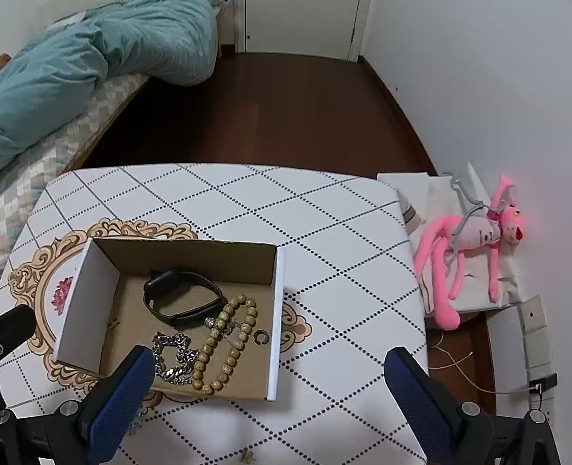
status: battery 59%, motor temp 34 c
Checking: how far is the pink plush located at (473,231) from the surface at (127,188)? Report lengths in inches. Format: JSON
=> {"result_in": 29.5}
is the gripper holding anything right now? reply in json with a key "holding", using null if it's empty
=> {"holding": null}
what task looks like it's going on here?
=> sorting jewelry and small accessories
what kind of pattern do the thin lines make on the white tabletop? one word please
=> grid
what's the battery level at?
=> the battery is at 59%.
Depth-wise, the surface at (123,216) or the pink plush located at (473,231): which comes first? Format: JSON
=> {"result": "surface at (123,216)"}
